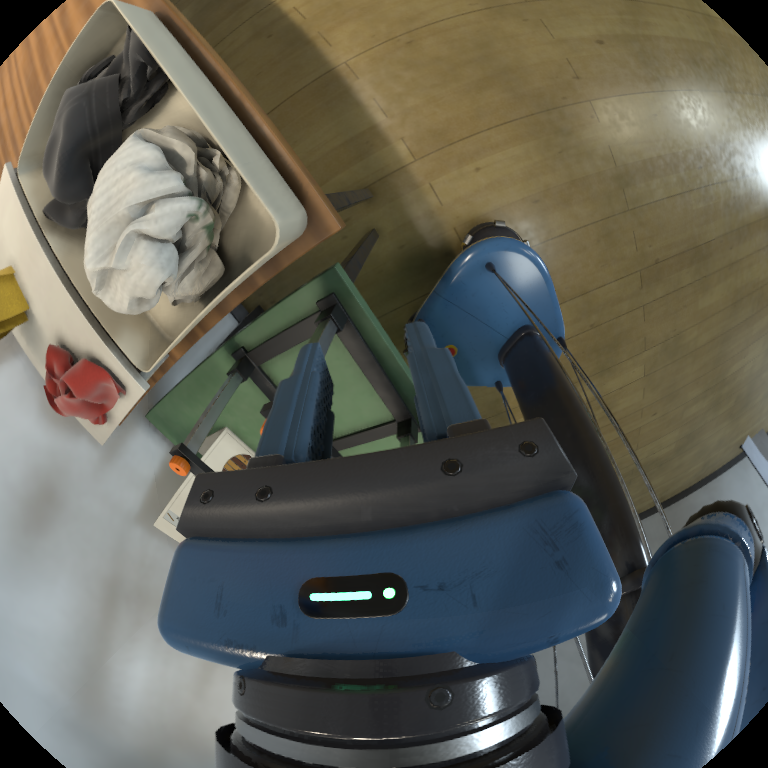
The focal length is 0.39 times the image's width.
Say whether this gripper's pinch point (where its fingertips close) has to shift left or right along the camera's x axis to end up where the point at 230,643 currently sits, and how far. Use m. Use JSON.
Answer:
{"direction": "left", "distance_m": 0.019}

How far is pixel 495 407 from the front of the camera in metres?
1.475

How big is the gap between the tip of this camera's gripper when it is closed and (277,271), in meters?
0.243

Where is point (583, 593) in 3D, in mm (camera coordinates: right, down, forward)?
(32, 34, 32)

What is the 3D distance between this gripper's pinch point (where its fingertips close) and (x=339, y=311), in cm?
28.5

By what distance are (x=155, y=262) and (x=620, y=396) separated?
77.23 inches

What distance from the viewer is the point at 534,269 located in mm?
781

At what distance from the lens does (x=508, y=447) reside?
6.1cm

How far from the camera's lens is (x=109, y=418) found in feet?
1.340

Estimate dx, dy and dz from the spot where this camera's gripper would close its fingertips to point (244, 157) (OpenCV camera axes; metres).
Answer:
(-0.117, -0.190, 0.043)

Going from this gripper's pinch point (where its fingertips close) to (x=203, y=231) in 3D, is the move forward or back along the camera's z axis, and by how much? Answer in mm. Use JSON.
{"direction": "forward", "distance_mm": 86}

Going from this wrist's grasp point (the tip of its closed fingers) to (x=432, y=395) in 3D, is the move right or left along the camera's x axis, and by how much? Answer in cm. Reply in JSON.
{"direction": "right", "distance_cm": 2.4}

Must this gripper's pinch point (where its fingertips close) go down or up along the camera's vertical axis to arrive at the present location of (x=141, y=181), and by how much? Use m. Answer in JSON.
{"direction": "up", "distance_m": 0.165}

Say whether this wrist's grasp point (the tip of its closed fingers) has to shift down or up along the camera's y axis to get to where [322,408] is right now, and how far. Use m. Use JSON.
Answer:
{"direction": "down", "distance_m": 0.025}

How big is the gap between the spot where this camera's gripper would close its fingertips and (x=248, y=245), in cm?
26.0

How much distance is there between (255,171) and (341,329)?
236 mm

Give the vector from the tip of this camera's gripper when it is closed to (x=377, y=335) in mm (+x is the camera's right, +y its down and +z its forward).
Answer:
(-2, -61, 311)

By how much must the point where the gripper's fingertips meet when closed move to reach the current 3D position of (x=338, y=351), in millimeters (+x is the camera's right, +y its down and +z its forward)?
(-66, -39, 334)

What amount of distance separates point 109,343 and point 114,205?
24.0 centimetres

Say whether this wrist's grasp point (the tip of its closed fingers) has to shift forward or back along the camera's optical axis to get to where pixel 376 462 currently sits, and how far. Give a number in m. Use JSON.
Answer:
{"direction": "back", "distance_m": 0.087}
